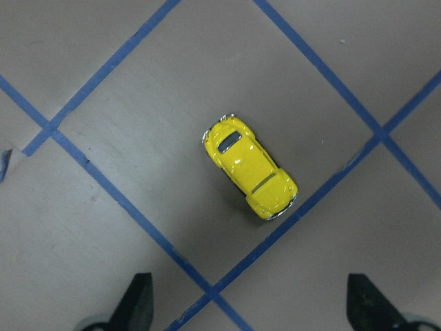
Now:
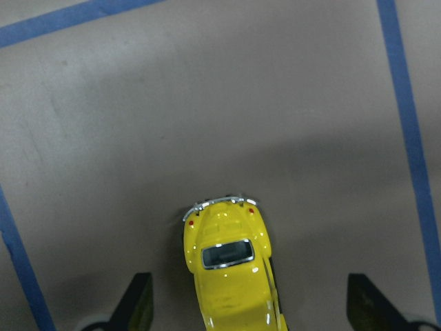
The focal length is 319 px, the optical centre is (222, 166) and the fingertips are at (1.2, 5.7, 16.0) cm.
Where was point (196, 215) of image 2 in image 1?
[207, 136]
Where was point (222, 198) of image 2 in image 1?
[216, 123]
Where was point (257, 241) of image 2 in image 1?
[241, 129]
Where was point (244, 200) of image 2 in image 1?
[226, 115]
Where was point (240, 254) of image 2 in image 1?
[234, 138]
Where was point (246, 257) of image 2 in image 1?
[237, 138]
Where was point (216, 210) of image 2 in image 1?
[214, 127]
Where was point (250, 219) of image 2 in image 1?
[233, 122]
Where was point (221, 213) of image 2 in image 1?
[218, 127]
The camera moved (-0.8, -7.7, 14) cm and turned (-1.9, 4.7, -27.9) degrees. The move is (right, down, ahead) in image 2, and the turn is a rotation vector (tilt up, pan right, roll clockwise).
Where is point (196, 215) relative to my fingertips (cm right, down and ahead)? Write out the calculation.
Same point in image 1: (207, 136)
Lens distortion: small
Corrected for the turn = (207, 136) rotated by (1.9, -4.7, 27.9) degrees = (200, 116)
Shift in y = 116 - 215 = -99 px
Pixels from centre = 116 - 166 = -50 px
Depth = (focal length * move down - pixels from centre * move ahead) / shift = (319 * (-7.7) - (-50) * 14) / (-99) = (-2456.3 - (-700)) / (-99) = -1756.3 / (-99) = 17.7 cm
Right of the camera = (x - centre x) * depth / focal length = (196 - 222) * 17.7 / 319 = -1.4 cm
Down from the camera = (y - centre y) * depth / focal length = (215 - 166) * 17.7 / 319 = 2.7 cm
Offset = (right, down, depth) - fingertips = (-1.4, 2.7, 17.7) - (1.2, 5.7, 16.0) = (-2.6, -3.0, 1.7) cm
Between the fingers? no
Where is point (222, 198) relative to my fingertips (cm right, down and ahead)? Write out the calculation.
Same point in image 1: (216, 123)
Lens distortion: small
Corrected for the turn = (216, 123) rotated by (1.9, -4.7, 27.9) degrees = (214, 108)
Shift in y = 108 - 198 = -90 px
Pixels from centre = 108 - 166 = -58 px
Depth = (focal length * move down - pixels from centre * move ahead) / shift = (319 * (-7.7) - (-58) * 14) / (-90) = (-2456.3 - (-812)) / (-90) = -1644.3 / (-90) = 18.3 cm
Right of the camera = (x - centre x) * depth / focal length = (222 - 222) * 18.3 / 319 = 0.0 cm
Down from the camera = (y - centre y) * depth / focal length = (198 - 166) * 18.3 / 319 = 1.8 cm
Offset = (right, down, depth) - fingertips = (0.0, 1.8, 18.3) - (1.2, 5.7, 16.0) = (-1.2, -3.9, 2.3) cm
Between the fingers? no
